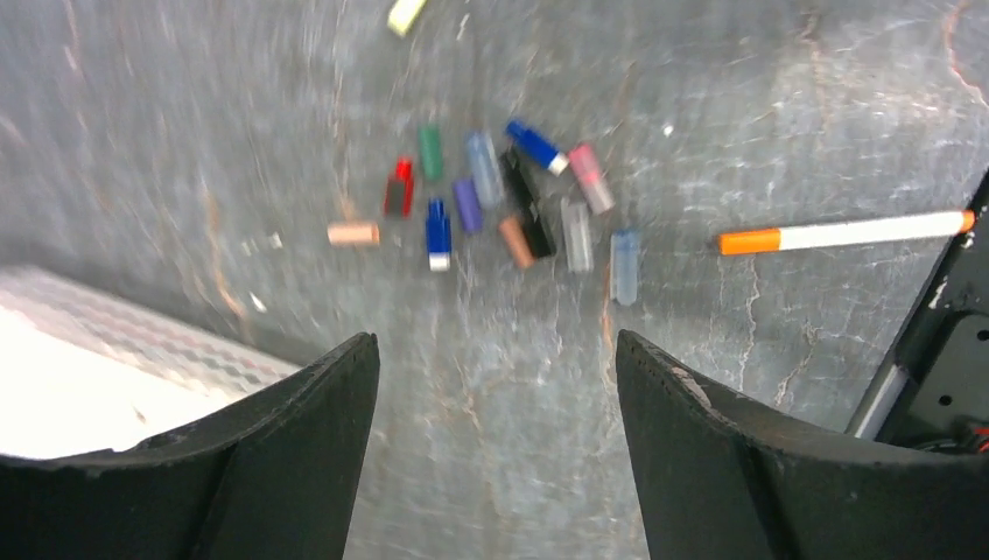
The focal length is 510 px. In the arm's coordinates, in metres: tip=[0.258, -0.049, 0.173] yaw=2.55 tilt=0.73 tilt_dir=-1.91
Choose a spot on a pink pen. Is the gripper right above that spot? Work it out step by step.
Pink pen: at (586, 166)
Going straight down, the gripper lands at: (556, 263)
Offset right in the picture ≈ 0.017 m
Offset up in the picture ≈ 0.057 m
Picture right, in the arm's axes = (cos(yaw), sin(yaw)) = (cos(2.55), sin(2.55)) = (-0.830, 0.558)
Picture up, in the arm's axes = (-sin(yaw), cos(yaw)) = (-0.558, -0.830)
Move = offset right · picture right + offset up · picture up = 0.017 · (-0.830, 0.558) + 0.057 · (-0.558, -0.830) = (-0.046, -0.038) m
Target = tip + move = (0.258, -0.049) + (-0.046, -0.038) = (0.212, -0.087) m
Distance to move = √((-0.046)² + (-0.038)²) = 0.060 m
Lined up (within 0.02 m)? 0.060 ≥ 0.02, so no
